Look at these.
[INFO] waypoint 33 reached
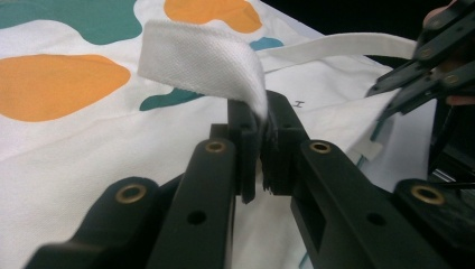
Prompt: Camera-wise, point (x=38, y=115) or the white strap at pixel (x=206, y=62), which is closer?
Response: the white strap at pixel (x=206, y=62)

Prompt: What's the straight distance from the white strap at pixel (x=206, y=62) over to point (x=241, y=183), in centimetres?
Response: approx. 5.2 centimetres

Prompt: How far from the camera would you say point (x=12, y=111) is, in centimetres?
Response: approx. 16.0 centimetres

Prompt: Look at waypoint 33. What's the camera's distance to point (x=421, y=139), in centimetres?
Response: approx. 31.1 centimetres

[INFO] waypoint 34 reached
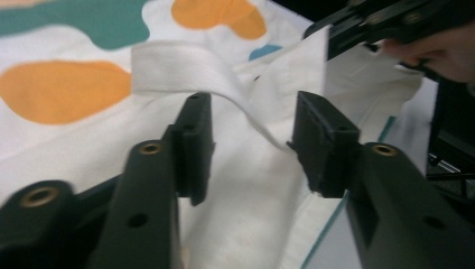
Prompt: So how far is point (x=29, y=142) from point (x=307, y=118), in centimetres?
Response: approx. 17.8 centimetres

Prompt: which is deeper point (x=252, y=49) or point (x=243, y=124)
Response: point (x=252, y=49)

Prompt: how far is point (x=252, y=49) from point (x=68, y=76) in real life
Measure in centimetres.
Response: approx. 19.6 centimetres

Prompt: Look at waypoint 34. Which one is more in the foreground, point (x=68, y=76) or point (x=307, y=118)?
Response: point (x=307, y=118)

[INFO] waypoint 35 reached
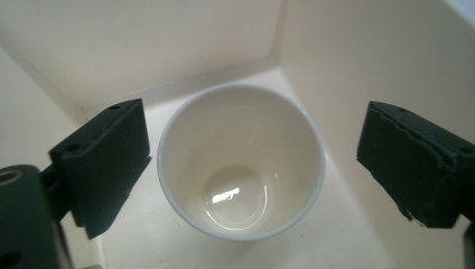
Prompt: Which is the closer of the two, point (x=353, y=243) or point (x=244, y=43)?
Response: point (x=353, y=243)

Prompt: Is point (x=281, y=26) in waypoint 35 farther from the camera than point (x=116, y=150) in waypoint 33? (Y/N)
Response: Y

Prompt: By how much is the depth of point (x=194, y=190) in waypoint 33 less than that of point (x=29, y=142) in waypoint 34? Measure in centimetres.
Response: 9.8 centimetres

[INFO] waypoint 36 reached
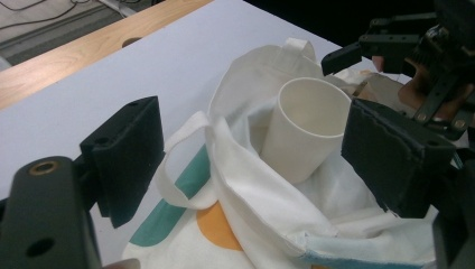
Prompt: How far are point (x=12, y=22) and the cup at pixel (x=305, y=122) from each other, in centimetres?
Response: approx. 196.0 centimetres

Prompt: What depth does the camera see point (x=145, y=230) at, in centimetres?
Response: approx. 21.6 centimetres

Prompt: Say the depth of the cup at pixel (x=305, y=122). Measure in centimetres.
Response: approx. 26.1 centimetres

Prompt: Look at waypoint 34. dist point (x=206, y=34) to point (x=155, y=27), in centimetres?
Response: approx. 5.9 centimetres

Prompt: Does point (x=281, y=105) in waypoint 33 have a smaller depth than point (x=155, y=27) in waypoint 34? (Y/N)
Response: Y

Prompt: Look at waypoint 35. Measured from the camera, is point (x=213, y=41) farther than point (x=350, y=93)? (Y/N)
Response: Y

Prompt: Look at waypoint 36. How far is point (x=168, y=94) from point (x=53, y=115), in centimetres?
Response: approx. 14.3 centimetres

